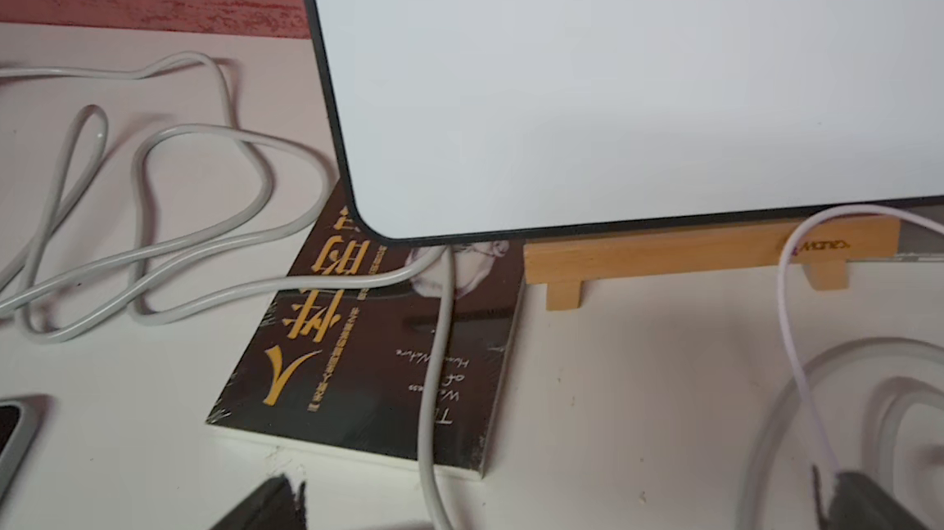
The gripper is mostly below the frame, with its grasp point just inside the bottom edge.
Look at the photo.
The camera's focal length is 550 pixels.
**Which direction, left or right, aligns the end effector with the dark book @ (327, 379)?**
left

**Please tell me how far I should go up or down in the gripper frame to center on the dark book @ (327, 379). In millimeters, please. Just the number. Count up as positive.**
-124

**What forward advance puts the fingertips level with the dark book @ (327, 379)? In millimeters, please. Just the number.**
155

